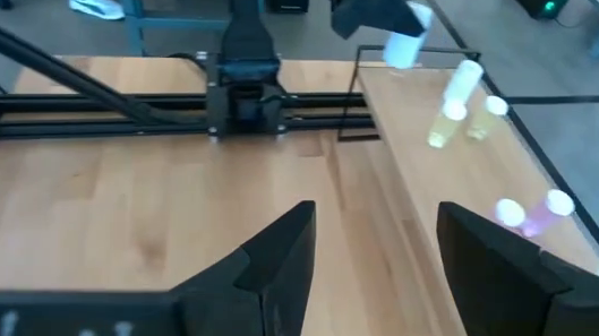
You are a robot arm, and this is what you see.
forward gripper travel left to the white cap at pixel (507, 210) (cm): 20.9
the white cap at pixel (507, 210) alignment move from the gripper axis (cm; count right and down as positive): (14.7, 11.2)
